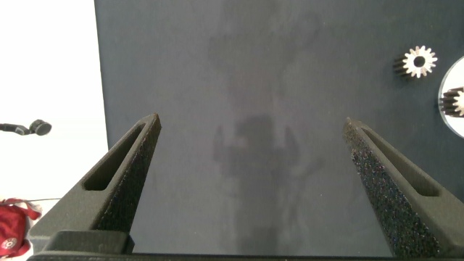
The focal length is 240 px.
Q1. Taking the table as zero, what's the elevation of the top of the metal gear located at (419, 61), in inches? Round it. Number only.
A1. 1

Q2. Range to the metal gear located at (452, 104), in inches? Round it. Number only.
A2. 12

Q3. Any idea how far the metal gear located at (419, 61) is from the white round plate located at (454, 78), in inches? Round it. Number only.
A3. 2

